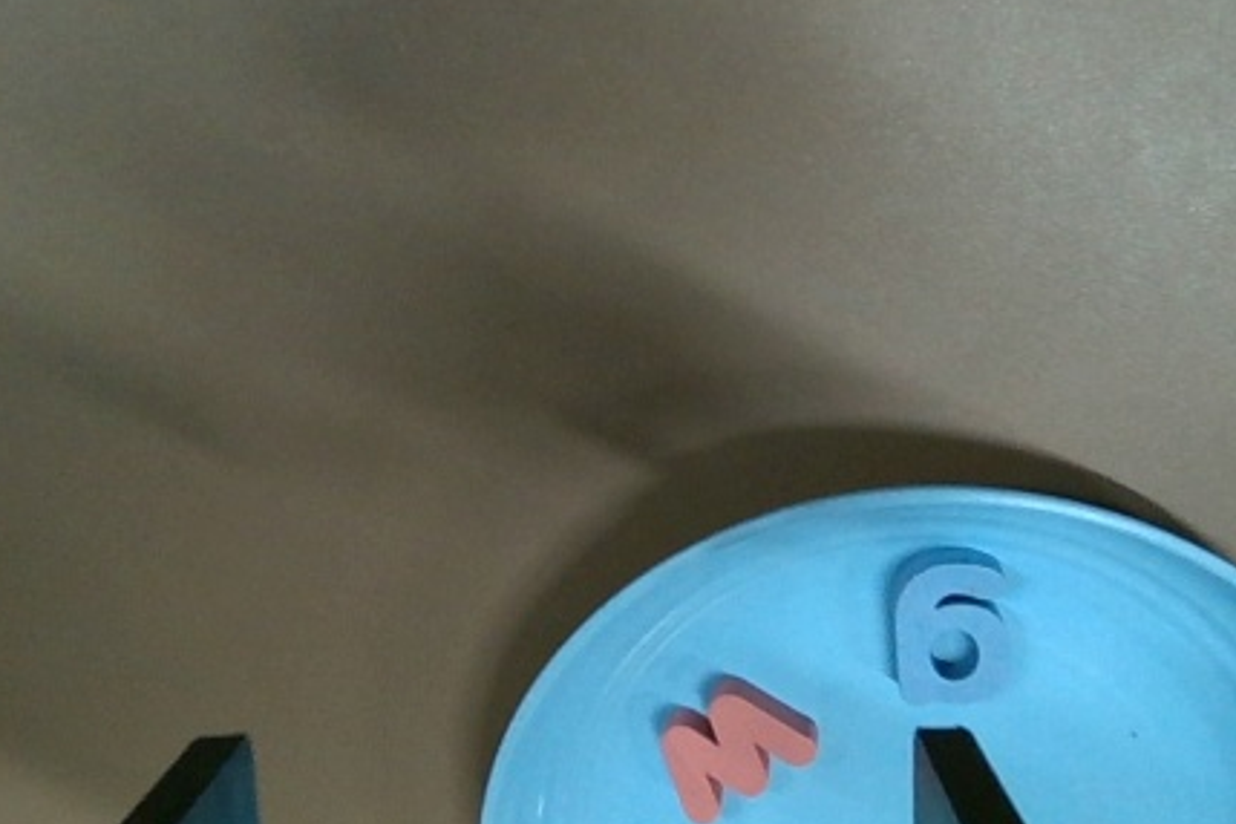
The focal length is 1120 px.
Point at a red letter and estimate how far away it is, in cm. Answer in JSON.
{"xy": [739, 744], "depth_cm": 24.5}
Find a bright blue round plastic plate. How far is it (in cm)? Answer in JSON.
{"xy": [1231, 799], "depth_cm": 24.0}
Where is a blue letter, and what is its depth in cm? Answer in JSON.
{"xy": [949, 626], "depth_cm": 23.1}
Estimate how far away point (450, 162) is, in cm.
22.8
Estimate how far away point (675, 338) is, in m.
0.23
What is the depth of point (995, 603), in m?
0.23
